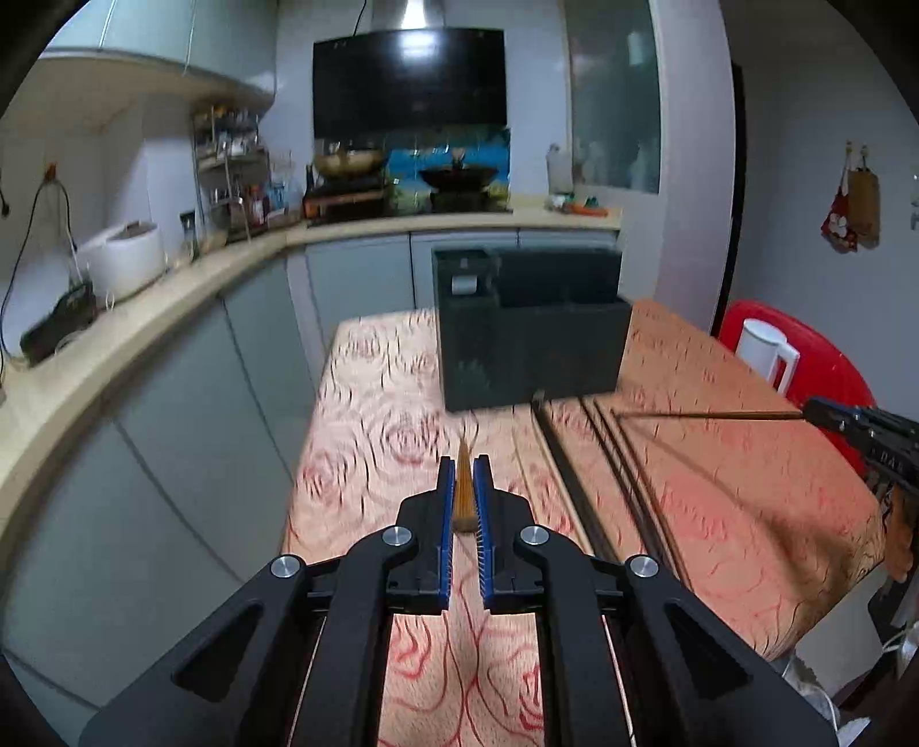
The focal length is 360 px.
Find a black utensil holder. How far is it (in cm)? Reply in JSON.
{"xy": [529, 339], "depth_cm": 34.6}
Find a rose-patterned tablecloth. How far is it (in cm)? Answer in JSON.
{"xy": [747, 495], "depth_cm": 25.0}
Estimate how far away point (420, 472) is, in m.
0.31
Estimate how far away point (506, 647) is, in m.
0.18
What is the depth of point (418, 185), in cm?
147.1
